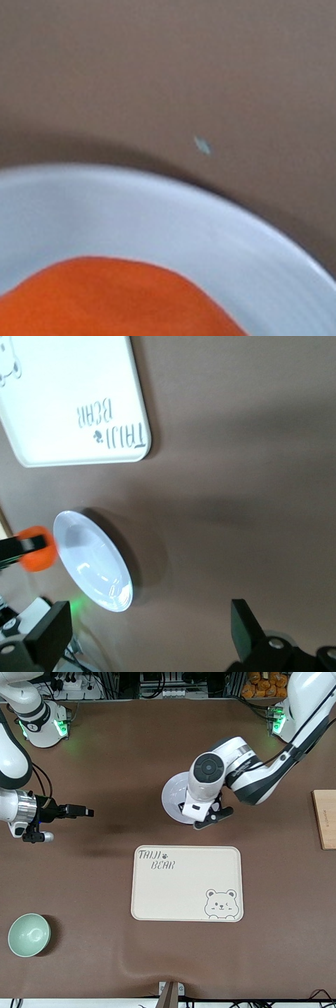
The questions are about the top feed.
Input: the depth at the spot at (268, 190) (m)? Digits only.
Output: 0.241
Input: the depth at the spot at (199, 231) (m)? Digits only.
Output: 0.224
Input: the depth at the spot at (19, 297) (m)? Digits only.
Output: 0.150
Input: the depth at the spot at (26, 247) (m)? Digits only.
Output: 0.231
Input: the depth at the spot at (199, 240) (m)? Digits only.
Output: 0.225
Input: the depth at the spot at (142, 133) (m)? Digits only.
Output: 0.237
